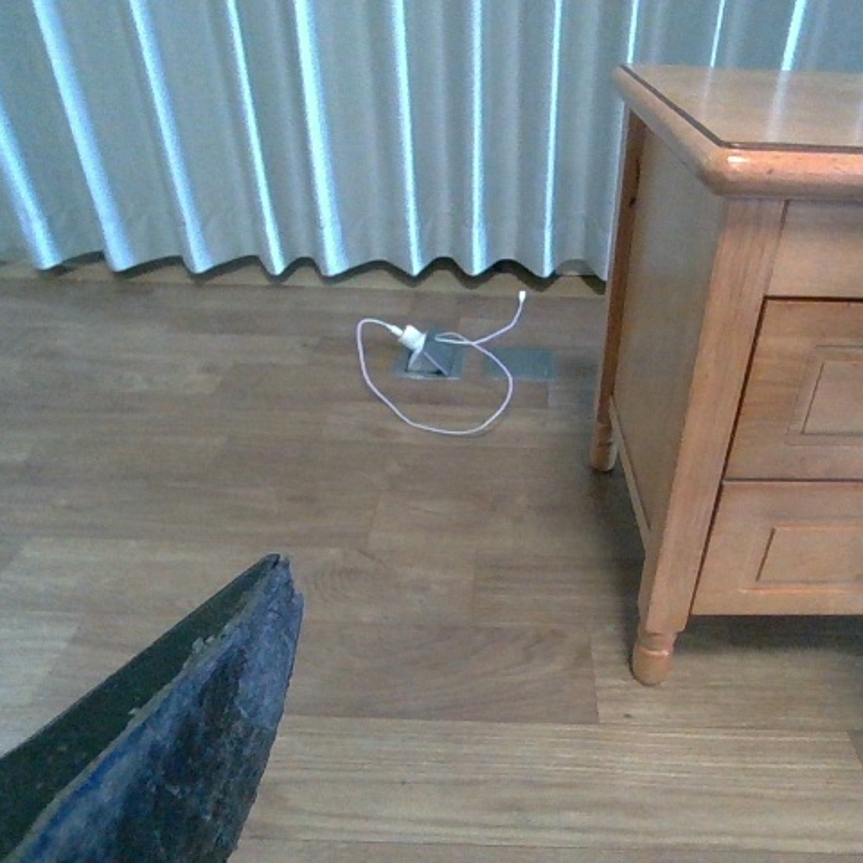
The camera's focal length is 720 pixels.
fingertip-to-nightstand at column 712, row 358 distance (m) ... 0.39
